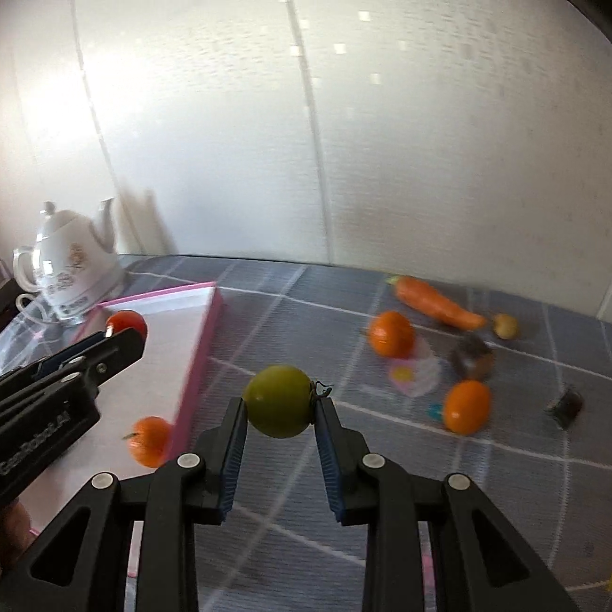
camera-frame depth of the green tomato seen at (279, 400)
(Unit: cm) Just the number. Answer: 11.1
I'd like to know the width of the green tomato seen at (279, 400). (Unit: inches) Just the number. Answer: 1.1
